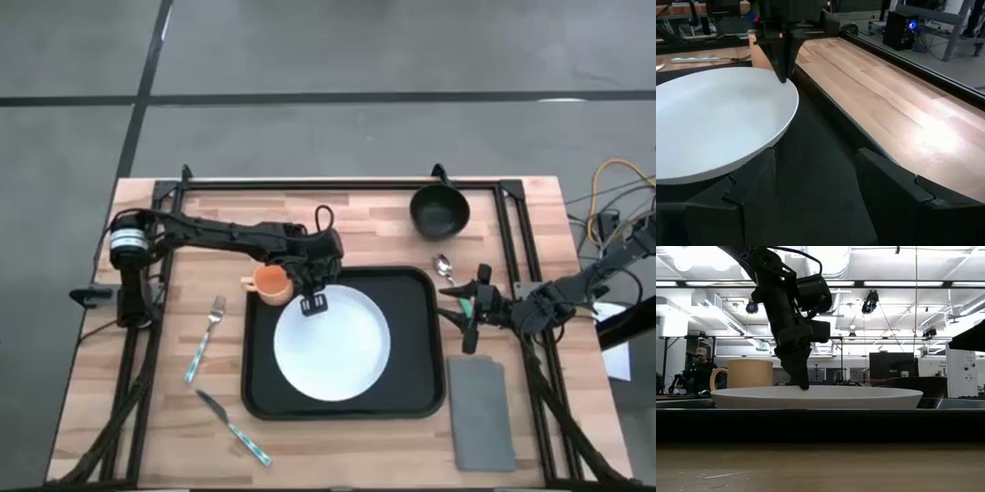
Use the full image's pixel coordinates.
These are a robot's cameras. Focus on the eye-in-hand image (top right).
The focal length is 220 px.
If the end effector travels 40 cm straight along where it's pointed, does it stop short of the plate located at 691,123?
no
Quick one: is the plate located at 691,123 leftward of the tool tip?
yes
